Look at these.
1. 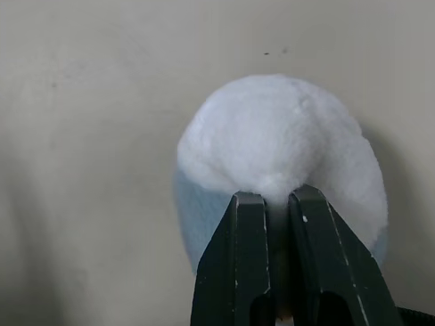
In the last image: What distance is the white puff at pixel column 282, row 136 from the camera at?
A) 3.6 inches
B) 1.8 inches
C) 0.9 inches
A)

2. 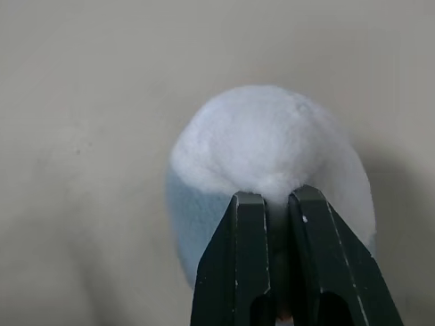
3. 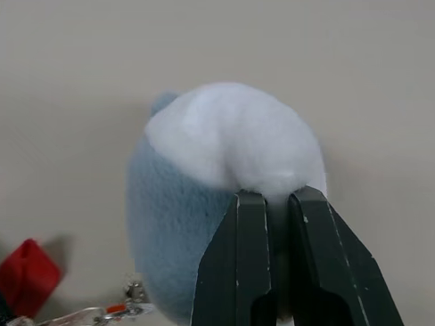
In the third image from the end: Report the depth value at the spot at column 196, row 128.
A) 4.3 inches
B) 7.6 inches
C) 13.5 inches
A)

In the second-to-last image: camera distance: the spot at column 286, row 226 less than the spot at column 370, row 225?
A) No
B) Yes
B)

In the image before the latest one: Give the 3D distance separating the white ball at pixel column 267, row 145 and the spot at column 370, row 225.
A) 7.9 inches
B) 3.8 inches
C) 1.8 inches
C)

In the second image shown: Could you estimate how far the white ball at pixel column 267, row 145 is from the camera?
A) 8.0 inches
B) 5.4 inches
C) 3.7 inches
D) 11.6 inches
C)

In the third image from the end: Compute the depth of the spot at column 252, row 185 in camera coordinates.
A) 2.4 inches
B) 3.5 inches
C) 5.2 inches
B)

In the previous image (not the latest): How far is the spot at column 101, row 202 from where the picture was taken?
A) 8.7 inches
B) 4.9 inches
A)

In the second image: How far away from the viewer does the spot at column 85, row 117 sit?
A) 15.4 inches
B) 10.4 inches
B)

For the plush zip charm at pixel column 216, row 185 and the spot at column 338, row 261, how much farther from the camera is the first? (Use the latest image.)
1.3 inches

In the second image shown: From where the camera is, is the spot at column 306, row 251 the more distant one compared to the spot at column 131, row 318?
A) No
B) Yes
A)

